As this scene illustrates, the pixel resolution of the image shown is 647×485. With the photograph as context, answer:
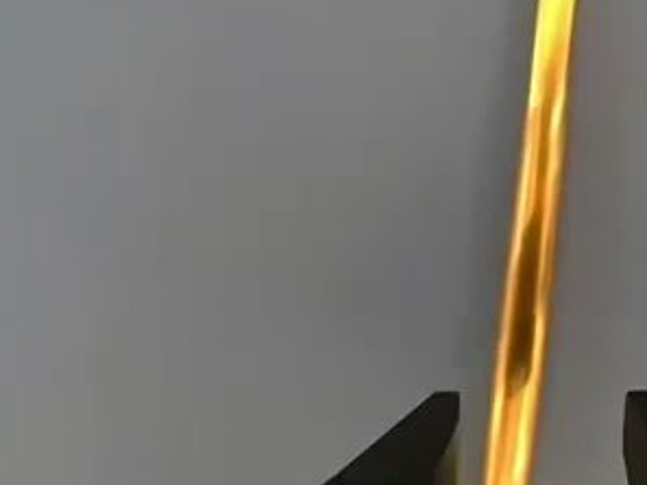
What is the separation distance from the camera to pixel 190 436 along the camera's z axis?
142mm

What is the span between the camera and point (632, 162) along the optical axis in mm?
113

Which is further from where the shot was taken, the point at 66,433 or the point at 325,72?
the point at 66,433

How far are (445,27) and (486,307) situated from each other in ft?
0.16

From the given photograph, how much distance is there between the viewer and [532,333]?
12.3 cm

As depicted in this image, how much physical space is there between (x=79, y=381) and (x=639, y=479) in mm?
104

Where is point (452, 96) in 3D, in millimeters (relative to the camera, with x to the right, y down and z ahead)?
(22, -24, 117)

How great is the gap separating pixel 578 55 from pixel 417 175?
0.109ft

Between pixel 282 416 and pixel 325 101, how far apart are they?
0.06 m

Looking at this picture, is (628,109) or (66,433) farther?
(66,433)

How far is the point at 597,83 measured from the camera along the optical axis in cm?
11.1

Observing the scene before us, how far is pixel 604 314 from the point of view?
0.12 metres

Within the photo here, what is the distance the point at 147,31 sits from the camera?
126 millimetres

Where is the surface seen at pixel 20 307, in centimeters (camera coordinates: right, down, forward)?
(-5.4, 1.2, 14.3)

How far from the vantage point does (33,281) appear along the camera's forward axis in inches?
5.55

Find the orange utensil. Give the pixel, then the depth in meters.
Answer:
[521, 290], 0.122 meters

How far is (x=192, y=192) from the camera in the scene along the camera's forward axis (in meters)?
0.13
